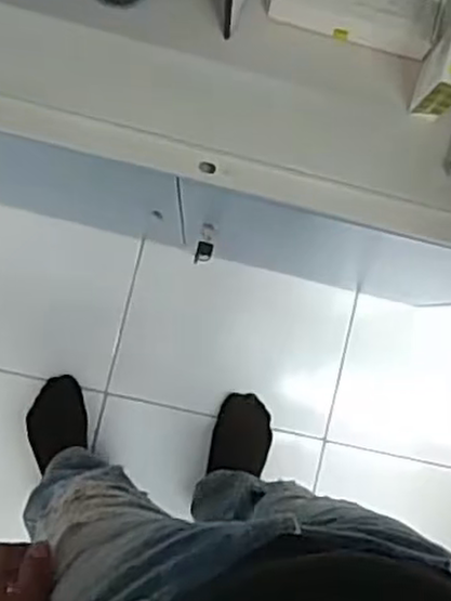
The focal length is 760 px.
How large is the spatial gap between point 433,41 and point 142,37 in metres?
0.24

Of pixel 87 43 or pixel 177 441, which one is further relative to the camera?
pixel 177 441

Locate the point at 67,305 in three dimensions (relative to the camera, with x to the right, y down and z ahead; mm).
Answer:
(-296, 9, 1482)

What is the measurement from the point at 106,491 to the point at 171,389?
1.471 feet

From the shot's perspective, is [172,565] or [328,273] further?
[328,273]

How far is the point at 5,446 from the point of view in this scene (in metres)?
1.50

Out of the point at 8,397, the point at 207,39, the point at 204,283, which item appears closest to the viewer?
the point at 207,39

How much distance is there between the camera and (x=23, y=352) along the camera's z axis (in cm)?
147.8

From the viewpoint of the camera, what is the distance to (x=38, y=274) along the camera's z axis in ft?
4.77

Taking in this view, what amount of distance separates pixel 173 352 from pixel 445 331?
48.1cm

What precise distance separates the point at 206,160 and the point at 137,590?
336 millimetres

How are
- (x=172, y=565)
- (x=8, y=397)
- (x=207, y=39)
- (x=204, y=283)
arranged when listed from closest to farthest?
1. (x=172, y=565)
2. (x=207, y=39)
3. (x=204, y=283)
4. (x=8, y=397)

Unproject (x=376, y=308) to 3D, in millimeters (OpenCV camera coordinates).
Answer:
(272, 13, 1349)

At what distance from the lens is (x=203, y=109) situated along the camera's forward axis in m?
0.63

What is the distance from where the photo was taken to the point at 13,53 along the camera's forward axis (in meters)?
0.60

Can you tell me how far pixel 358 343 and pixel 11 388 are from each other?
0.66 metres

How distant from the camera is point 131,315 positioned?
131.5cm

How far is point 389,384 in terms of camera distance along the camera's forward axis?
1.35 m

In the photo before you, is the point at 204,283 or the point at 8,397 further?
the point at 8,397

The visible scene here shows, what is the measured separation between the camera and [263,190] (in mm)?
649

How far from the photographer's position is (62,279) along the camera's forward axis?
1469mm

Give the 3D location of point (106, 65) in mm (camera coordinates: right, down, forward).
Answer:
(-93, -185, 608)

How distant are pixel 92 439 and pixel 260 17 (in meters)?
0.86
